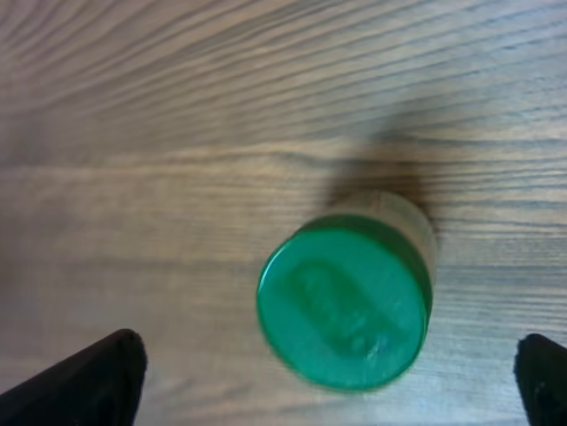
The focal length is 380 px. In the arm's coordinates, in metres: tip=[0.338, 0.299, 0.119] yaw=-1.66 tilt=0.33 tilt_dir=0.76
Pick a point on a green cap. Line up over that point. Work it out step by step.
Green cap: at (344, 296)
Spot straight below the gripper: (368, 288)
Error right in the picture ≈ -0.009 m
Error up in the picture ≈ -0.004 m
Picture right, in the arm's axes = (cos(yaw), sin(yaw)) = (cos(-1.66), sin(-1.66)) = (-0.089, -0.996)
Picture up, in the arm's axes = (-sin(yaw), cos(yaw)) = (0.996, -0.089)
Move = error right × picture right + error up × picture up = -0.009 × (-0.089, -0.996) + (-0.004) × (0.996, -0.089) = (-0.003, 0.009) m
New position = tip + move = (0.338, 0.299) + (-0.003, 0.009) = (0.335, 0.308) m
Distance to move = √((-0.003)² + 0.009²) = 0.009 m
Lined up before the move (within 0.02 m)? 0.009 < 0.02, so yes
